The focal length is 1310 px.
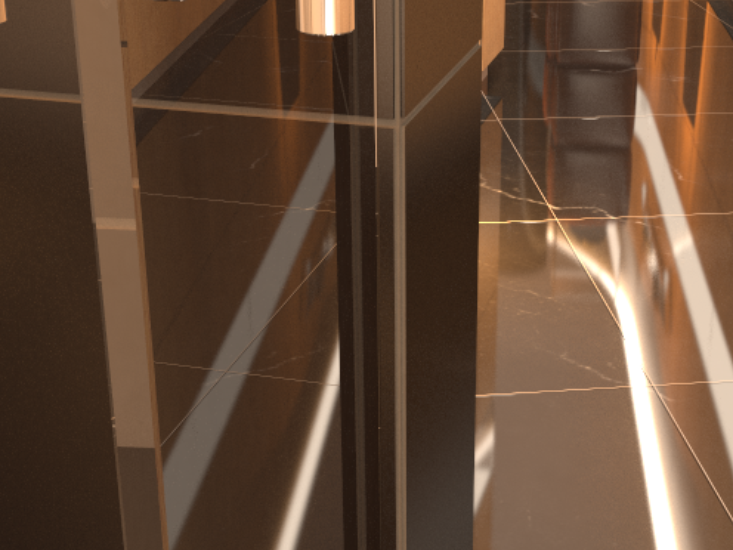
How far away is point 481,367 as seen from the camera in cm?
289

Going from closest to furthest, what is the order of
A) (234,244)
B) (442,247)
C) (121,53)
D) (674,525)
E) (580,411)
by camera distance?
(121,53) → (234,244) → (442,247) → (674,525) → (580,411)

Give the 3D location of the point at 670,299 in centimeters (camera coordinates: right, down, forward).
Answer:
(75, 6, 321)

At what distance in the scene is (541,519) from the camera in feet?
7.71

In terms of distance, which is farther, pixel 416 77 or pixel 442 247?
pixel 442 247

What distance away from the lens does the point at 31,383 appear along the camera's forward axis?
66.1 inches

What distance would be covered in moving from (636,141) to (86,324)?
3081mm

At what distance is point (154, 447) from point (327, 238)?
19.8 inches

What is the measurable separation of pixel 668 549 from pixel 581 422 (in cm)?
45

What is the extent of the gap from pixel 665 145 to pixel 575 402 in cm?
184

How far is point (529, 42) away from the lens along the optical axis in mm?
5716

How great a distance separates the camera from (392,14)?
53.2 inches

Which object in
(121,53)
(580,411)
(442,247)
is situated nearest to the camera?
(121,53)

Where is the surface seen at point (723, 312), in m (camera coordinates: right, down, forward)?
(0.86, 0.09, 3.13)

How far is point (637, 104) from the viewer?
4800 mm

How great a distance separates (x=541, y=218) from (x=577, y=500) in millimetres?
1454

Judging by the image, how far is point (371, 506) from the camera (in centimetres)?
148

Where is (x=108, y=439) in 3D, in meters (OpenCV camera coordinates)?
(-0.32, 0.21, 1.68)

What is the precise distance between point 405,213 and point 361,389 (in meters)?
0.22

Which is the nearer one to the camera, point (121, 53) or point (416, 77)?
point (121, 53)

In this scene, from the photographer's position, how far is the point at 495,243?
3.56 m

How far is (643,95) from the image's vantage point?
4.91m

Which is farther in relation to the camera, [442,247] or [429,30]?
[442,247]
